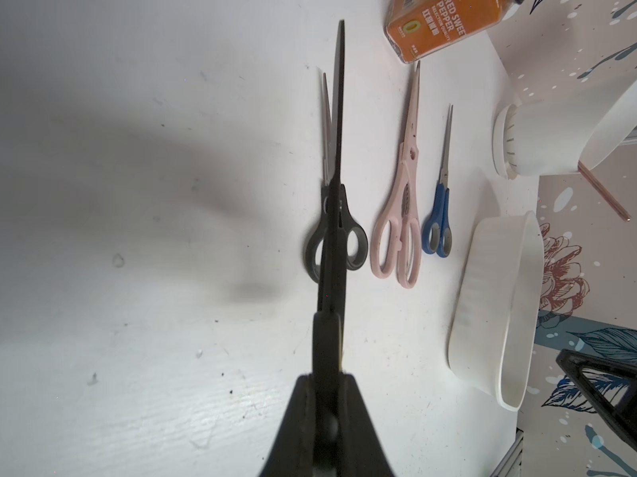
1. Give the depth of the shallow glossy white storage box at (x=483, y=305) relative to the camera. (in inches)
about 13.1 in
2. Compare the point at (x=452, y=186) with the point at (x=258, y=246): which one is closer to the camera?
the point at (x=258, y=246)
3. Roughly how far is the shallow glossy white storage box at (x=483, y=305) from the point at (x=258, y=246) in the actual scene in inches?
about 12.0 in
4. Distance, the point at (x=272, y=228) to the point at (x=538, y=377) in inches?
about 34.2 in
5. Quick one: depth of the point at (x=12, y=304) in inches?
about 4.0 in
6. Please estimate how far the point at (x=303, y=129) lies from the point at (x=8, y=205). (in inches)
about 5.7 in
7. Which one is closer up, the point at (x=538, y=377) or the point at (x=8, y=205)?
the point at (x=8, y=205)
